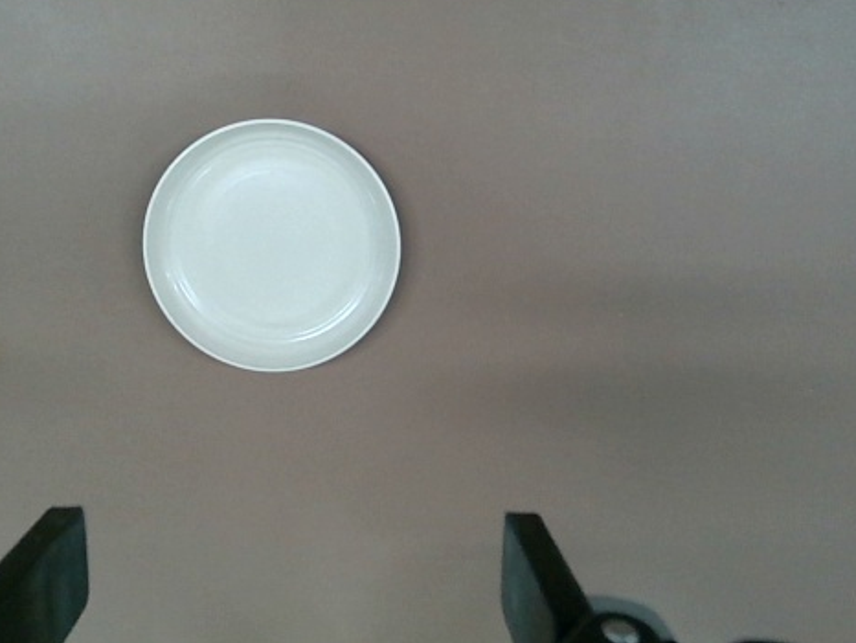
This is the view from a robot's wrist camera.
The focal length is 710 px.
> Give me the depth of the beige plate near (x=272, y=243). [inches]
22.4 inches.
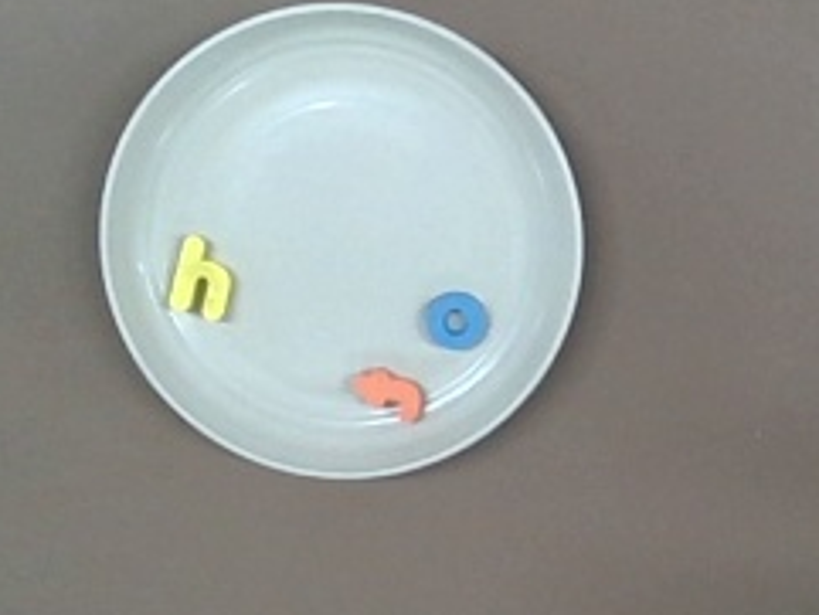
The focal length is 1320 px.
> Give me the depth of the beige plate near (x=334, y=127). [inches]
21.8 inches.
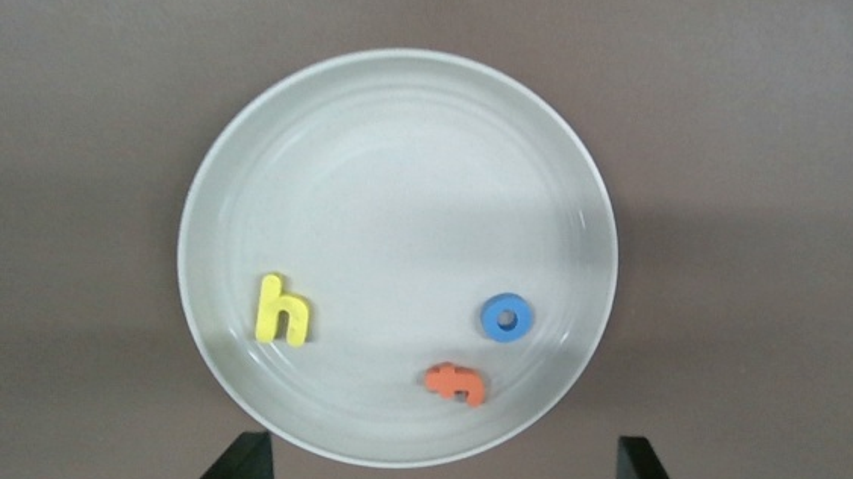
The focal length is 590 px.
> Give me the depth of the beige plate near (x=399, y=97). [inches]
10.4 inches.
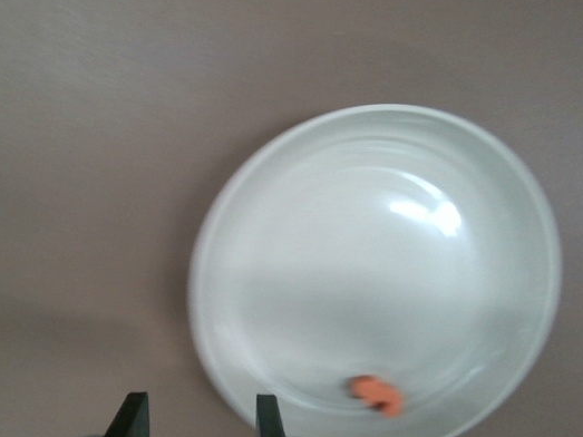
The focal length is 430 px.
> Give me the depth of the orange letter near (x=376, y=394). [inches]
10.2 inches.
